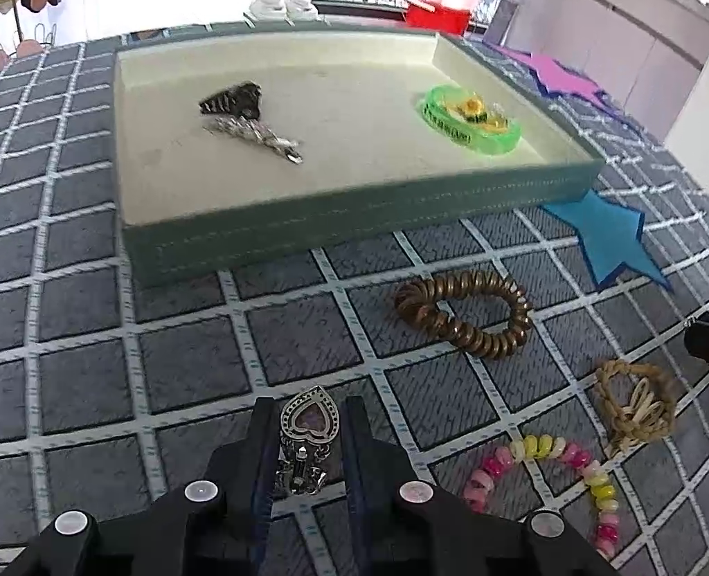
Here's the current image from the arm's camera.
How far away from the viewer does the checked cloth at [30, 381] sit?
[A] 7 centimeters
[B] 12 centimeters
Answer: [B] 12 centimeters
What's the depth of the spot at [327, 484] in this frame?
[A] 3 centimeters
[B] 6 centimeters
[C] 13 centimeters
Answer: [C] 13 centimeters
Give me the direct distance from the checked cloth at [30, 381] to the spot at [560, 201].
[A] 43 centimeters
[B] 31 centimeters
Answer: [B] 31 centimeters
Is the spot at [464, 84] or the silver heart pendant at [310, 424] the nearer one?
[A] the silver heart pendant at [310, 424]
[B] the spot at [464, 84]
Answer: [A] the silver heart pendant at [310, 424]
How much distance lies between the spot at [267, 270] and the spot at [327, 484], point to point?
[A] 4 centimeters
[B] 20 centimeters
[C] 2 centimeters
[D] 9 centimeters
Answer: [D] 9 centimeters
